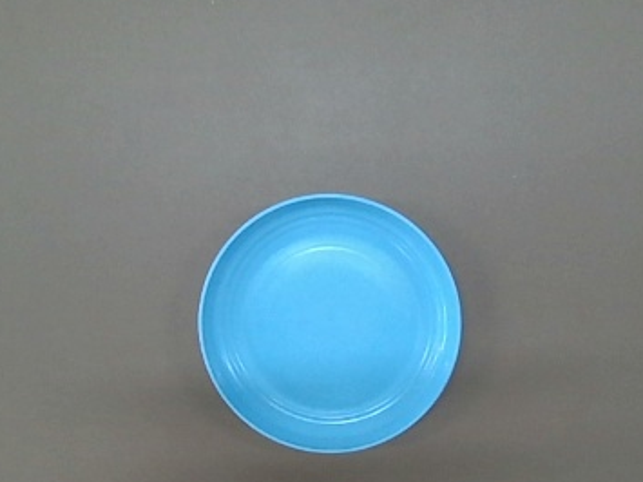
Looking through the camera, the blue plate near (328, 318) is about fifty-four centimetres away.
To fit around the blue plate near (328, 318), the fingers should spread twenty centimetres.
